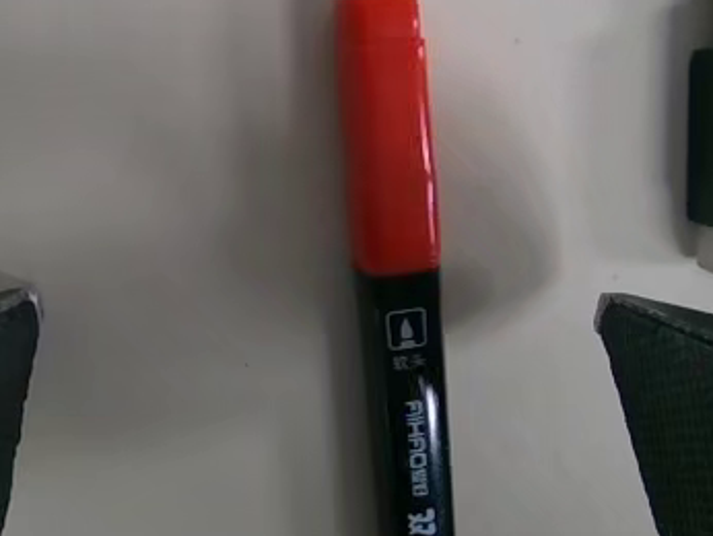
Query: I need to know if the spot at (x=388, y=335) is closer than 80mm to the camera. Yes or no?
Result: no
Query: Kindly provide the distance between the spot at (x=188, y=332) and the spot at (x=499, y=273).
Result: 41mm
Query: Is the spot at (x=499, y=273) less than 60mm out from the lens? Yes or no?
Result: no
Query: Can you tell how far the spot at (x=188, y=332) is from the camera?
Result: 106mm
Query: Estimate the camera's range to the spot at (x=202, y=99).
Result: 99mm
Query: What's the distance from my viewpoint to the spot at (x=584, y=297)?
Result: 115mm
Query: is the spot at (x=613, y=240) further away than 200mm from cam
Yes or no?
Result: no
